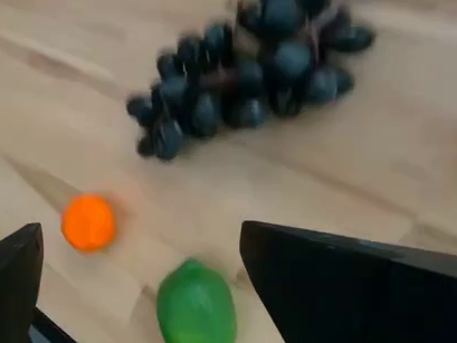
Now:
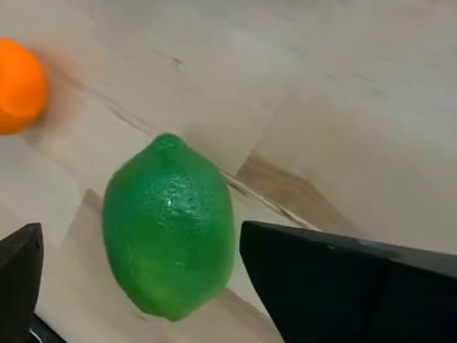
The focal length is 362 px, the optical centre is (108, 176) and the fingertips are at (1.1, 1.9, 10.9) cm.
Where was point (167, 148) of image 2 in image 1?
[193, 268]
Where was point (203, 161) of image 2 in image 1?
[214, 275]
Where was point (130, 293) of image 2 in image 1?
out of view
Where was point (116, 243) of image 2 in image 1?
[167, 323]
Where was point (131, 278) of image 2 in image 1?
out of view
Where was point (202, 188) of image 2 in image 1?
[215, 292]
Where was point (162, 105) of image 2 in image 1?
[187, 236]
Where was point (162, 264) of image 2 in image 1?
[193, 338]
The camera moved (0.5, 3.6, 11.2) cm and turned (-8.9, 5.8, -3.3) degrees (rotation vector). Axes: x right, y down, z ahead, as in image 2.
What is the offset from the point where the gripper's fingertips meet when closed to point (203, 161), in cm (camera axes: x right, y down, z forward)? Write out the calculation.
Match in image 1: (214, 275)
Lens distortion: small
Without the rotation = (214, 275) rotated by (8.9, -5.8, 3.3) degrees = (169, 220)
Shift in y = 220 - 161 = 59 px
Pixels from centre = 220 - 176 = 44 px
Depth = (focal length * move down - pixels from centre * move ahead) / shift = (362 * 3.6 - 44 * 11.2) / 59 = (1303.2 - 492.8) / 59 = 810.4 / 59 = 13.7 cm
Right of the camera = (x - centre x) * depth / focal length = (203 - 108) * 13.7 / 362 = 3.6 cm
Down from the camera = (y - centre y) * depth / focal length = (161 - 176) * 13.7 / 362 = -0.6 cm
Offset = (right, down, depth) - fingertips = (3.6, -0.6, 13.7) - (1.1, 1.9, 10.9) = (2.5, -2.5, 2.8) cm
Between the fingers? no
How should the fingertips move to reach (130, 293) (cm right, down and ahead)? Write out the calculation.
Match in image 1: out of view, so can't triangulate
Depth ≈ 12.8 cm
Right of the camera = (x - centre x) * depth / focal length = (130 - 108) * 12.8 / 362 = 0.8 cm
Down from the camera = (y - centre y) * depth / focal length = (293 - 176) * 12.8 / 362 = 4.1 cm
Offset = (right, down, depth) - fingertips = (0.8, 4.1, 12.8) - (1.1, 1.9, 10.9) = (-0.3, 2.2, 1.9) cm
Between the fingers? no
